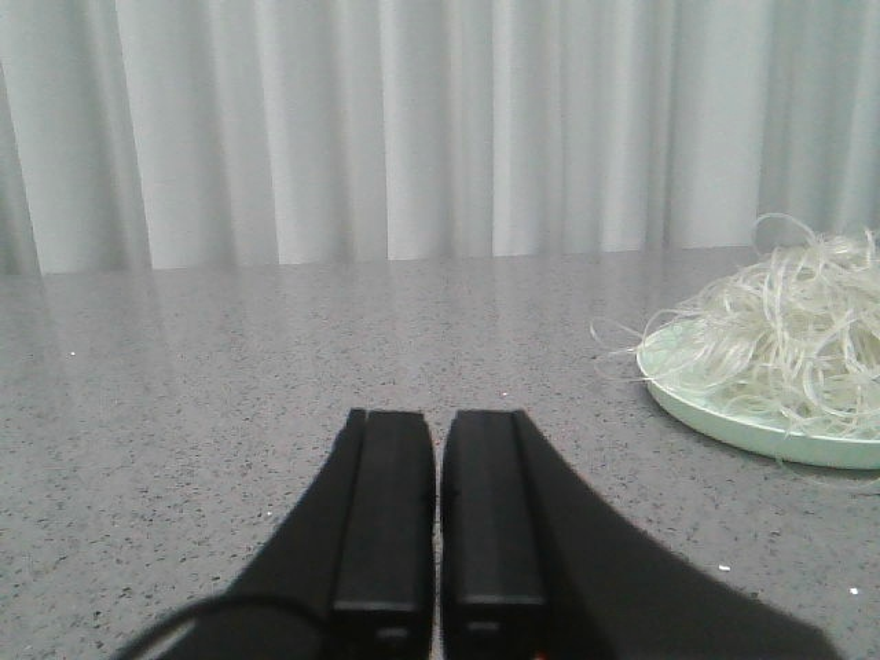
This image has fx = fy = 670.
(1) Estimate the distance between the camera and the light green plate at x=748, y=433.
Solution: Approximately 13.0 inches.
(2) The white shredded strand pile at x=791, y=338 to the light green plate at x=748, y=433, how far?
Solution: Approximately 2.2 inches.
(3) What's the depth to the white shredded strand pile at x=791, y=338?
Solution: Approximately 13.7 inches.
